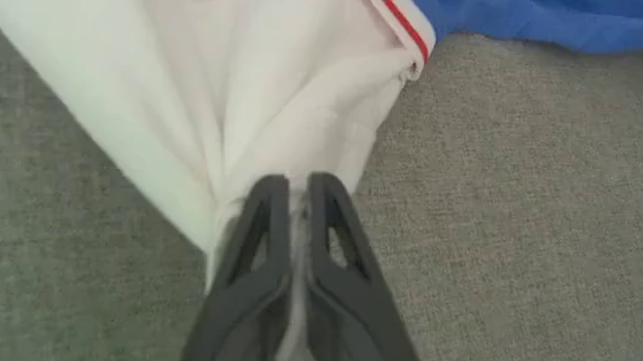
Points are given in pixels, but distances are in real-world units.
distance between the spot at column 261, row 260 and the spot at column 42, row 106: 0.08 meters
the spot at column 613, row 347 camera distance: 0.22 meters
the spot at column 134, row 205 distance from lens: 0.14 meters
closer to camera (the spot at column 135, row 126 vs the spot at column 261, row 260): the spot at column 261, row 260
3D dist the spot at column 613, row 347 to the spot at column 225, row 295: 0.19 meters
